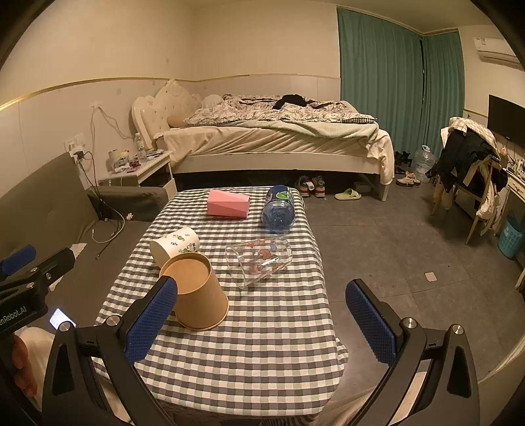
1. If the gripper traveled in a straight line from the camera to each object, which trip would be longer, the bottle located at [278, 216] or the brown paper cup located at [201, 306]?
the bottle
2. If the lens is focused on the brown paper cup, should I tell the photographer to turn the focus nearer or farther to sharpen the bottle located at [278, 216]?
farther
